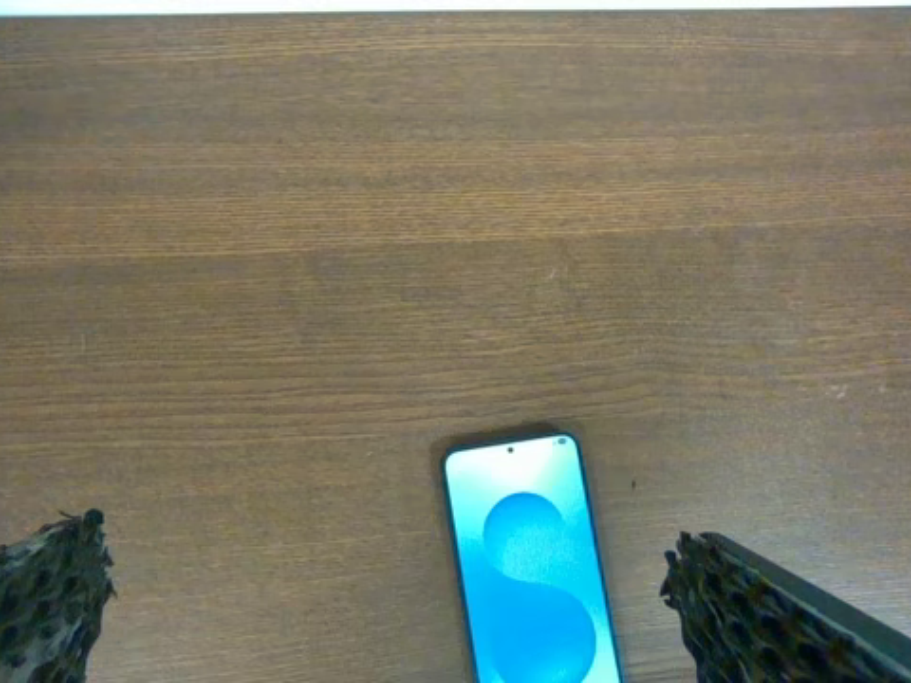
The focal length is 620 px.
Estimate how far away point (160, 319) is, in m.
0.333
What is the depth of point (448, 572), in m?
0.325
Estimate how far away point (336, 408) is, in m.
0.334
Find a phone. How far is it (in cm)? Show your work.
Position in the image: (534, 587)
Edge pixels: (461, 577), (597, 555)
Span in pixels = sqrt((597 - 461)^2 + (577 - 555)^2) = 138 px
True span: about 7.3 cm
Distance from the camera = focal length * true span / span in pixels = 620 * 7.3 / 138 = 32.8 cm
